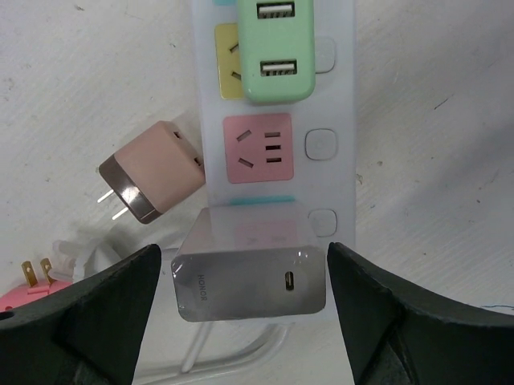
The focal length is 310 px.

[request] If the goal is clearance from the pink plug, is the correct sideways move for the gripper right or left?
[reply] Right
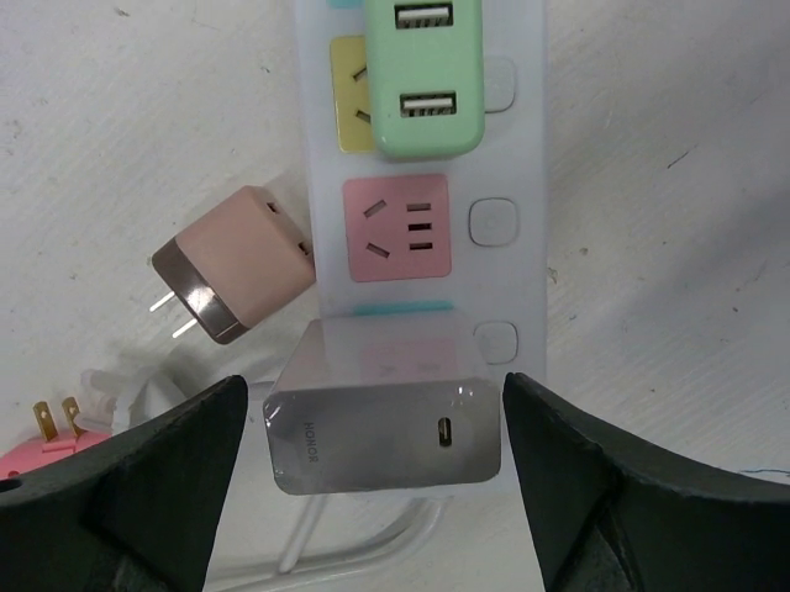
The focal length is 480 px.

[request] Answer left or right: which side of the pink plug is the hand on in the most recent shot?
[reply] Right
